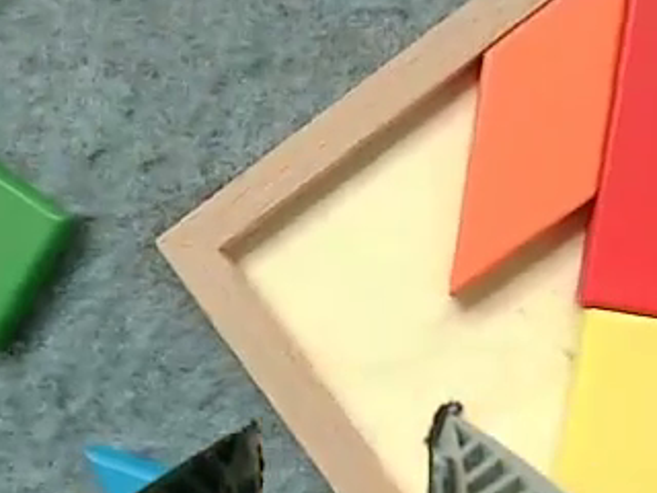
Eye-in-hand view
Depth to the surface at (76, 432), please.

Approximately 8.0 inches.

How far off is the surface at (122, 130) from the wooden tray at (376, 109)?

Roughly 2.2 inches.

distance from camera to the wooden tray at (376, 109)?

Looks like 7.5 inches.

